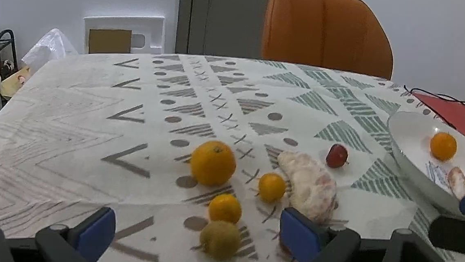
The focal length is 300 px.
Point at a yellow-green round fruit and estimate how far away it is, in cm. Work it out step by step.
Location: (219, 238)
Endpoints: (200, 240), (240, 240)
Size in pixels = 240 − 200 = 40 px
Real size ≈ 2.7 cm
Distance = focal length × real size ÷ size in pixels = 300 × 2.7 ÷ 40 = 20.2 cm
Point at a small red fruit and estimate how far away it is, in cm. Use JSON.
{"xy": [337, 157], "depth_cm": 29.1}
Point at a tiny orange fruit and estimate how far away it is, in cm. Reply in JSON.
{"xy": [443, 144], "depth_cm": 31.6}
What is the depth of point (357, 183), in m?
0.278
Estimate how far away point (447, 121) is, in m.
0.475
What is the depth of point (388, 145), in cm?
34.7
